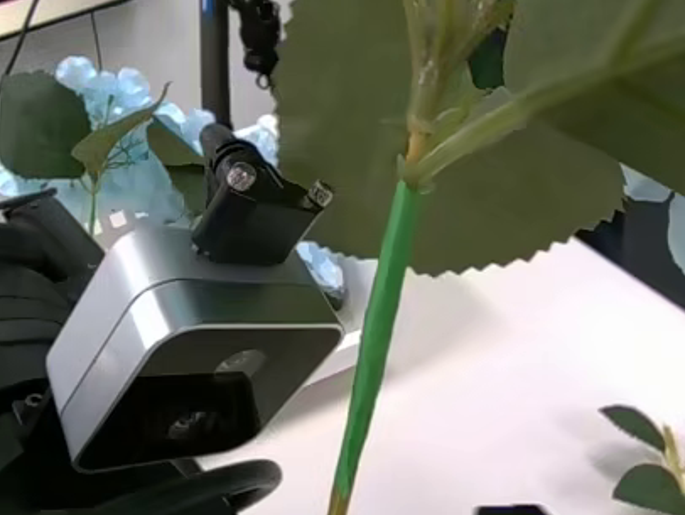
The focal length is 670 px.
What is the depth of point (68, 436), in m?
0.118
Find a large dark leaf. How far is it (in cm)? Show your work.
Location: (39, 125)
Endpoints: (43, 73), (43, 178)
Size in pixels = 178 - 73 = 105 px
Physical size ≈ 8.9 cm
Distance from the camera = focal length × physical size / size in pixels = 670 × 8.9 / 105 = 56.8 cm
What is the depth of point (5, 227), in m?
0.236
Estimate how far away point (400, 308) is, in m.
0.579
